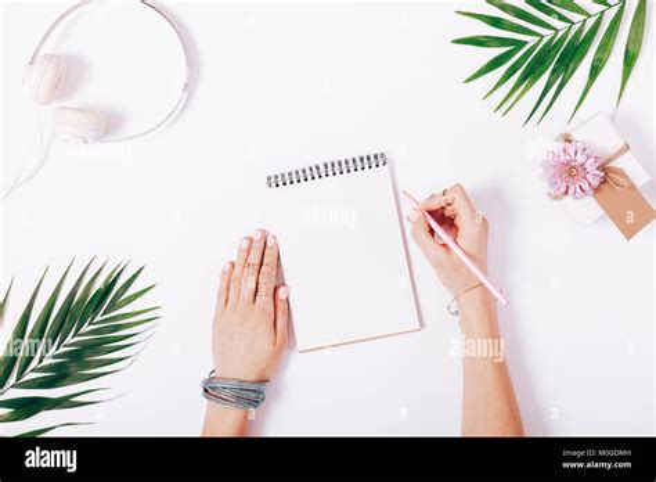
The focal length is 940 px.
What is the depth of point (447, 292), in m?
1.090
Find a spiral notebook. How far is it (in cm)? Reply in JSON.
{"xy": [342, 251], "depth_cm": 109.2}
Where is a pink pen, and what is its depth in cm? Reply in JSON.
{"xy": [458, 251], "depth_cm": 105.1}
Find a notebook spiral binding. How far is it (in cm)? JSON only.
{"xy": [327, 169], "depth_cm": 109.2}
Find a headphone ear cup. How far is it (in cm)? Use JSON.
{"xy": [78, 125], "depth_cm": 107.6}
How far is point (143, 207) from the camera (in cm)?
111.2
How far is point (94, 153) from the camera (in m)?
1.116
